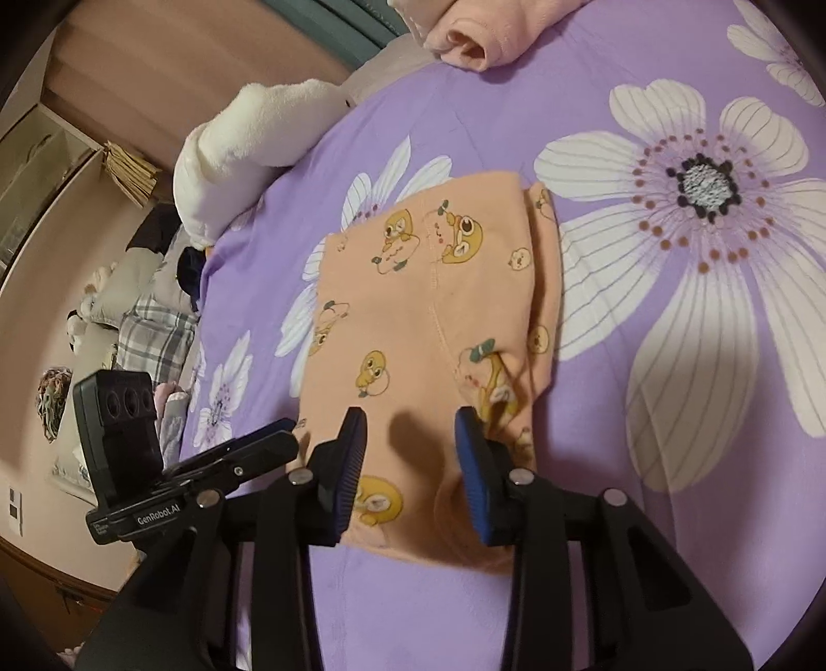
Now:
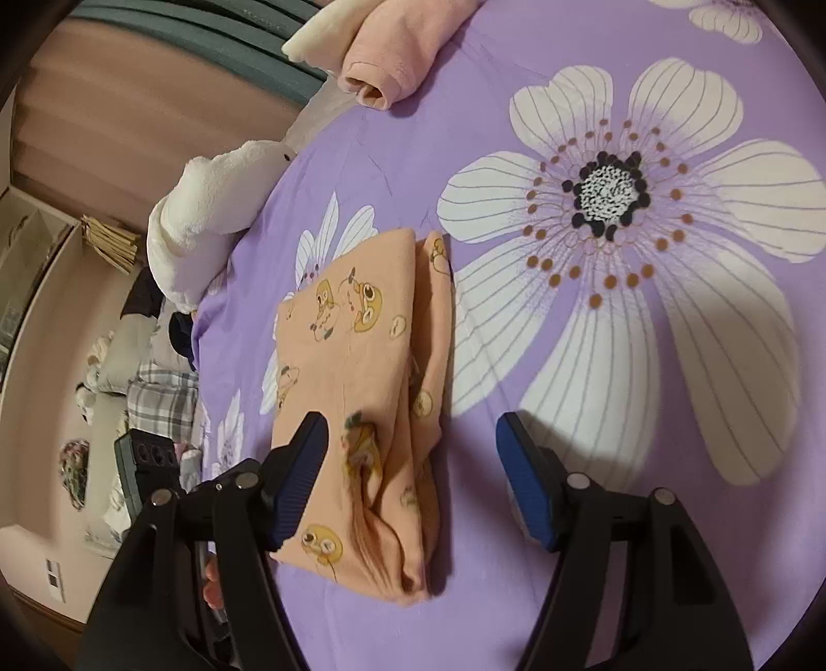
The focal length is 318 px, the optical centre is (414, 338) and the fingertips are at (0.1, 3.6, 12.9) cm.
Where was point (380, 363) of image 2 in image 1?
[502, 292]
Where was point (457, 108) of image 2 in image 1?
[555, 86]
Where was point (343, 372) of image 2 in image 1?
[427, 304]
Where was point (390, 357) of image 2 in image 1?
[520, 287]
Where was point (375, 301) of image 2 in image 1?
[474, 236]
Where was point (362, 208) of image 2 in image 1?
[436, 158]
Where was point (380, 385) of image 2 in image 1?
[509, 314]
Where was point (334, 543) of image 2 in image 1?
[389, 499]
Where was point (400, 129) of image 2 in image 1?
[491, 93]
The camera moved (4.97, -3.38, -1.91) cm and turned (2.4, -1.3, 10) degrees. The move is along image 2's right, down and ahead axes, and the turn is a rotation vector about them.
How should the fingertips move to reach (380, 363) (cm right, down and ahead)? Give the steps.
Match in image 1: (502, 292)
Lens distortion: small
Without the rotation = (502, 292) rotated by (-2.4, 1.3, -10) degrees = (501, 290)
Disparity in x = 501 − 380 = 121 px
Pixels from centre = 501 − 414 = 87 px
Depth = (focal length × move right − pixels from centre × move ahead) / disparity = (318 × 4.97 − 87 × (-1.91)) / 121 = (1580.46 − (-166.17)) / 121 = 1746.63 / 121 = 14.4 cm
Right of the camera = (x − centre x) × depth / focal length = (380 − 414) × 14.4 / 318 = -1.5 cm
Down from the camera = (y − centre y) × depth / focal length = (363 − 338) × 14.4 / 318 = 1.1 cm
From the fingertips = (right, down, depth) − fingertips = (-1.5, 1.1, 14.4) − (0.1, 3.6, 12.9) = (-1.6, -2.5, 1.5) cm
Between the fingers? no
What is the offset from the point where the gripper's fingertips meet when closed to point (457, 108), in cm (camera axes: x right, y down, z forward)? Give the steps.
Match in image 1: (555, 86)
Lens distortion: too large to triangulate
Depth by eye ≈ 21.1 cm
Right of the camera ≈ 3.5 cm
Down from the camera ≈ -19.0 cm
From the fingertips = (right, down, depth) − fingertips = (3.5, -19.0, 21.1) − (0.1, 3.6, 12.9) = (3.4, -22.6, 8.2) cm
Between the fingers? no
